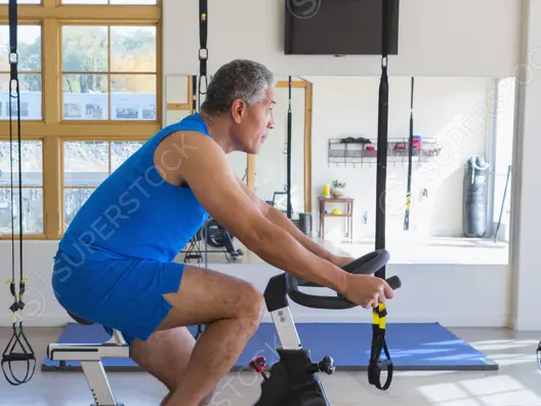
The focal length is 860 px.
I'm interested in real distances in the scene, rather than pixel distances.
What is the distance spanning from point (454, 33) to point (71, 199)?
354 cm

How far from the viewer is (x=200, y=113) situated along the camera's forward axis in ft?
9.34

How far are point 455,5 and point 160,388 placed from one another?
4.13 metres

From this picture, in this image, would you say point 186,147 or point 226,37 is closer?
point 186,147

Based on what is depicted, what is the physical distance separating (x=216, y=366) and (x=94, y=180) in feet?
16.4

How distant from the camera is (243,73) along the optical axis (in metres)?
2.79

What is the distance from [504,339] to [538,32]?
2.56 m

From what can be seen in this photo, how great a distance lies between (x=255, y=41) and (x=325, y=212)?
1553 mm

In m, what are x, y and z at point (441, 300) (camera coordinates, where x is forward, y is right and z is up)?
(7.56, 1.47, -0.85)

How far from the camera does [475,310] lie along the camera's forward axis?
24.9 feet

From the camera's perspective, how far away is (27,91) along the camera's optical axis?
7.29 m

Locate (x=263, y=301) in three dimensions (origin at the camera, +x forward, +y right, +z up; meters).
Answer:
(2.64, -0.02, -0.30)

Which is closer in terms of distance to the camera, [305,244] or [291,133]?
[305,244]

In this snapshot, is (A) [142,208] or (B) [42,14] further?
(B) [42,14]

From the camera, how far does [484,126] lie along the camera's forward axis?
7593 mm

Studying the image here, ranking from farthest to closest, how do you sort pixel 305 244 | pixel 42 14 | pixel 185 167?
pixel 42 14 → pixel 305 244 → pixel 185 167

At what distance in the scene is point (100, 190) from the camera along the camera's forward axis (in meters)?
2.77

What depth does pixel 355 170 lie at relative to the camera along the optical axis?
746 centimetres

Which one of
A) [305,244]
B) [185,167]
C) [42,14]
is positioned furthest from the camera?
[42,14]

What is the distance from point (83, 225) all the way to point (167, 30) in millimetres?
4706

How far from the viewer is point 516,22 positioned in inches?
295

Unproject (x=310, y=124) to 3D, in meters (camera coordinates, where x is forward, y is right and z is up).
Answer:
(7.34, 0.33, 0.66)

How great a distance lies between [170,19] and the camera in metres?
7.14
